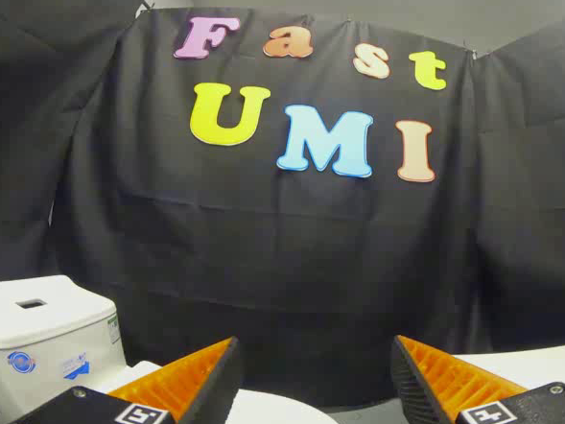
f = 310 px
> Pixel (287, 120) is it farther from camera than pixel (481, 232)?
yes
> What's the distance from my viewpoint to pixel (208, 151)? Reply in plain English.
The depth is 120.2 centimetres.
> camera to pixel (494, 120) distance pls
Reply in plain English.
Looks like 111.2 centimetres.
